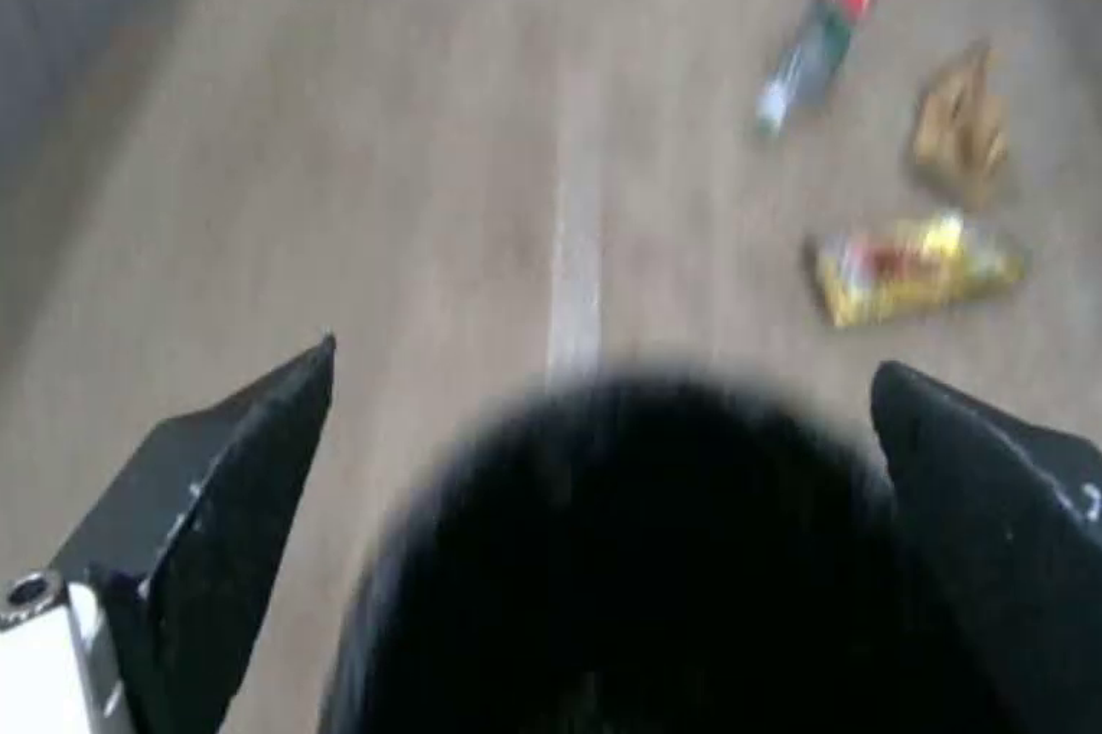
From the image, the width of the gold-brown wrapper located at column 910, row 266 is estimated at 0.088 meters.
